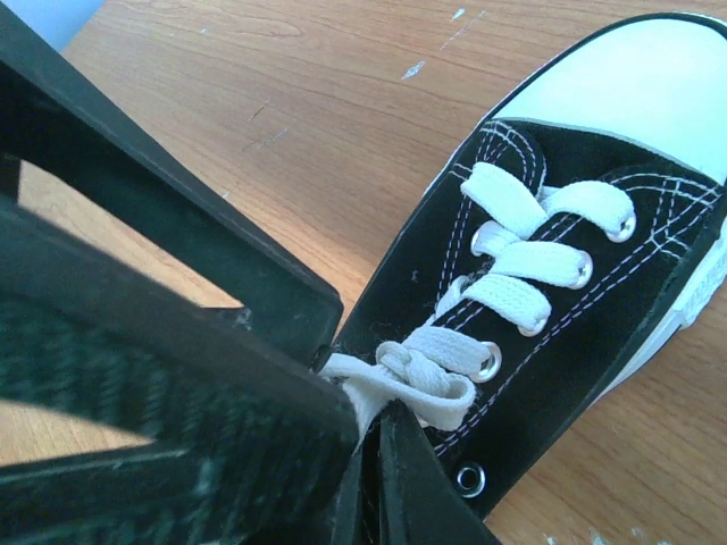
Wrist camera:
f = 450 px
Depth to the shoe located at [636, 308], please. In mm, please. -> It's 106 mm away.
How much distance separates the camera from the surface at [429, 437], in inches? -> I'd say 4.2 in.
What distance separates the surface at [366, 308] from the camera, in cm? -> 14.3 cm or so.
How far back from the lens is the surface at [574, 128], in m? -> I'd say 0.124 m.
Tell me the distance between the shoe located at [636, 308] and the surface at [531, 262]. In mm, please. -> About 30 mm.
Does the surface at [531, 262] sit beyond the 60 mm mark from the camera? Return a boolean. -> true
